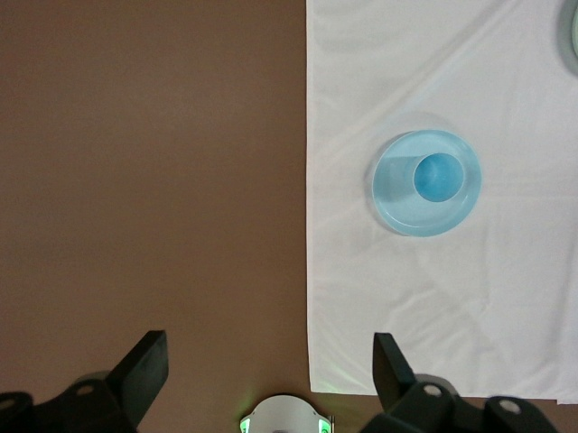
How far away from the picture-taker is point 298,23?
552 millimetres

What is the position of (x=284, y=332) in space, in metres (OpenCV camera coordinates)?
(-0.014, 0.219, 0.684)

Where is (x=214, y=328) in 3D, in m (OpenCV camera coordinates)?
(-0.152, 0.213, 0.687)

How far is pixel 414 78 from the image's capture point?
1.861 ft

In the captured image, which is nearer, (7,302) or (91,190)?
(91,190)

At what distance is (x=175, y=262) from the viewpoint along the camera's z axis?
655 millimetres

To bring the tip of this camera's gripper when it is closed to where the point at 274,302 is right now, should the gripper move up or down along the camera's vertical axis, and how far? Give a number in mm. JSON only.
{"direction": "down", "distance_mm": 95}

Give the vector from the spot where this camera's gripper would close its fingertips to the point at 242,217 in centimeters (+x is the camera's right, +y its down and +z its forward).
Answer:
(-7.8, -6.7, 46.7)

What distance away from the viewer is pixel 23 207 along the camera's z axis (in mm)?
638

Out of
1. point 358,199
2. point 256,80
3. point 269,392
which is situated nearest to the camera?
point 256,80

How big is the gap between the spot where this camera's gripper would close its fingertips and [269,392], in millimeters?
630

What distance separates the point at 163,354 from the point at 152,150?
0.53 m

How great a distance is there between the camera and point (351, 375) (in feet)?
2.31

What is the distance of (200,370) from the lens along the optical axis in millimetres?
711

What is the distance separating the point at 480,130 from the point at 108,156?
2.103 ft

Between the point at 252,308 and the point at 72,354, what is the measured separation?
38.9cm

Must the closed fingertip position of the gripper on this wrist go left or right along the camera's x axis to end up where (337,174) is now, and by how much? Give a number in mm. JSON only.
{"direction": "right", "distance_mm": 89}

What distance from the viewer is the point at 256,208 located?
2.054ft

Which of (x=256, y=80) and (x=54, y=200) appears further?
(x=54, y=200)

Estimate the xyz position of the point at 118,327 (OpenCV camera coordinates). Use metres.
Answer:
(-0.345, 0.214, 0.692)

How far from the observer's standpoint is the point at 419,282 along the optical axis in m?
0.65

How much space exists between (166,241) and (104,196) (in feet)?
0.45

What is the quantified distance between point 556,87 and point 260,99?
0.48 meters

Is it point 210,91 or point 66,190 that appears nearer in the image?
point 210,91

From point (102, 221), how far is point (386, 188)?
516 mm

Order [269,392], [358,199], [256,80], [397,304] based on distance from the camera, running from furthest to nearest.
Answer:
[269,392]
[397,304]
[358,199]
[256,80]

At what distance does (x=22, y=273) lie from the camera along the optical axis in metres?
0.67
